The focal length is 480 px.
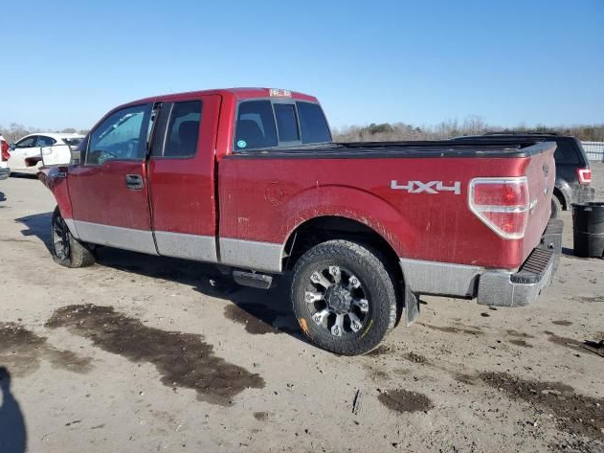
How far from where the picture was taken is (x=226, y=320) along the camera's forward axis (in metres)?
4.70

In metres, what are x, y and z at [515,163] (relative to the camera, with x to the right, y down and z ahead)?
(1.36, -0.40, 3.04)

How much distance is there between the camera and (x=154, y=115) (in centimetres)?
498

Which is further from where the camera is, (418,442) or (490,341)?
(490,341)

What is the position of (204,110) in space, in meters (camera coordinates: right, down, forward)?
(-0.93, -1.10, 4.54)

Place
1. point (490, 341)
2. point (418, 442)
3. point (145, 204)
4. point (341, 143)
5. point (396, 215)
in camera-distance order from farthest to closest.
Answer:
point (341, 143), point (145, 204), point (490, 341), point (396, 215), point (418, 442)

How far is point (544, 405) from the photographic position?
10.4 feet

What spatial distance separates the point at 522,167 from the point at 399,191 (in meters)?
0.81

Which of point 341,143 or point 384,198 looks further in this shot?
point 341,143

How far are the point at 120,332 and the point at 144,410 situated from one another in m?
1.42

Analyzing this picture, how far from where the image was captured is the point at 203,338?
4.29m

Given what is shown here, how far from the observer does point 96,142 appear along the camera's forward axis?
570 cm

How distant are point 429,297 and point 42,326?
3.97 metres

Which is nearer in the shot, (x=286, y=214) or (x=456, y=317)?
(x=286, y=214)

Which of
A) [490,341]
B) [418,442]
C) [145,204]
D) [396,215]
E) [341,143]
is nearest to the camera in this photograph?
[418,442]

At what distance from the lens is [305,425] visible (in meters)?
3.01

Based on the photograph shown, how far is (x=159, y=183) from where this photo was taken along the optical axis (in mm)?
4755

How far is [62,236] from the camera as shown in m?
6.56

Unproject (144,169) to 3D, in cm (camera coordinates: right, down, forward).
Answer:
(-162, -58, 490)

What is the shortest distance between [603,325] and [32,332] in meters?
5.34

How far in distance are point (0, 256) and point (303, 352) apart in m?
5.47

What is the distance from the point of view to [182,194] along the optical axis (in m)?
4.58

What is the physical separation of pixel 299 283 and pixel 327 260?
1.14ft
